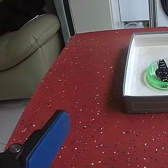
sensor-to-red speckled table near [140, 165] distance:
18.4 cm
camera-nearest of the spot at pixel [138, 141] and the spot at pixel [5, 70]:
The spot at pixel [138, 141]
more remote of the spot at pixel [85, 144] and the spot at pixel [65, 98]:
The spot at pixel [65, 98]
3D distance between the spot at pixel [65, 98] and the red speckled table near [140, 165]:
18.1 cm
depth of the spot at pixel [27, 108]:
32.8 cm
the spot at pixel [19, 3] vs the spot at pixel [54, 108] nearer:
The spot at pixel [54, 108]
